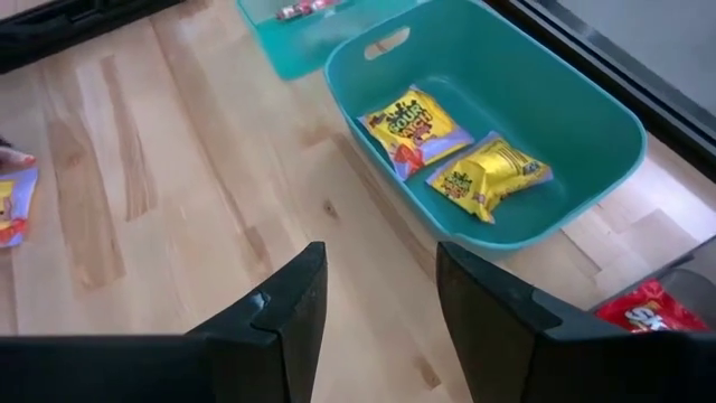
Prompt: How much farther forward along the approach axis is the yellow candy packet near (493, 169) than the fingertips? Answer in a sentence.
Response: Counting only the direction the gripper points, the yellow candy packet near (493, 169) is ahead of the jaw tips by 0.169 m.

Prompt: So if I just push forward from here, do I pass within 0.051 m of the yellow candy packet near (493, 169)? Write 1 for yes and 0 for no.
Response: 0

